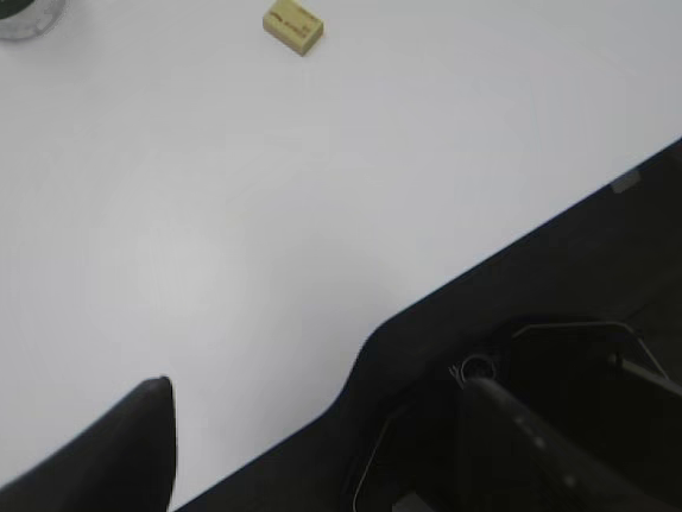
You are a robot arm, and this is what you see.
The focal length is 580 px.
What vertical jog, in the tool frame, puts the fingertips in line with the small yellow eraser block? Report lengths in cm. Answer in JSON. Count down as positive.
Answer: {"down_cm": -8.6}
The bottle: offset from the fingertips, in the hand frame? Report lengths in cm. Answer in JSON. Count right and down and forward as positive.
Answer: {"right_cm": -17.4, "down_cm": -8.6, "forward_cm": 26.5}
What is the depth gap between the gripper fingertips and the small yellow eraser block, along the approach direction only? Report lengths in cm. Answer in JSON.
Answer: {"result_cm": 28.0}
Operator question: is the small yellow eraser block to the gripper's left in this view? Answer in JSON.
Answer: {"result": true}
